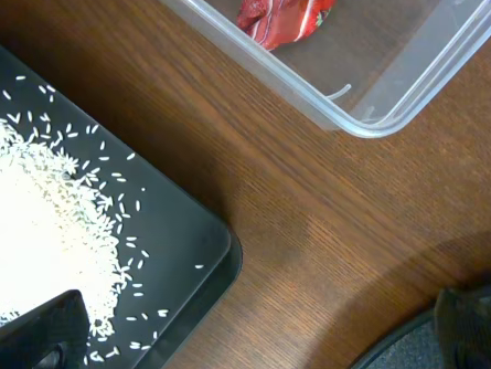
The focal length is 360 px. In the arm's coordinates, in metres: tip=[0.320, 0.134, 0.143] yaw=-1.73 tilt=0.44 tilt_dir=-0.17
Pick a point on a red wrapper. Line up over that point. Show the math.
Red wrapper: at (286, 8)
Where the gripper would land: (261, 226)
Offset right in the picture ≈ 0.014 m
Offset up in the picture ≈ 0.136 m
Picture right, in the arm's axes = (cos(yaw), sin(yaw)) = (cos(-1.73), sin(-1.73)) = (-0.159, -0.987)
Picture up, in the arm's axes = (-sin(yaw), cos(yaw)) = (0.987, -0.159)
Move = offset right * picture right + offset up * picture up = 0.014 * (-0.159, -0.987) + 0.136 * (0.987, -0.159) = (0.132, -0.035) m
Goal = tip + move = (0.320, 0.134) + (0.132, -0.035) = (0.452, 0.099) m
Distance to move = sqrt(0.132^2 + (-0.035)^2) = 0.137 m
Lined up before the move (within 0.02 m)? 0.137 >= 0.02, so no
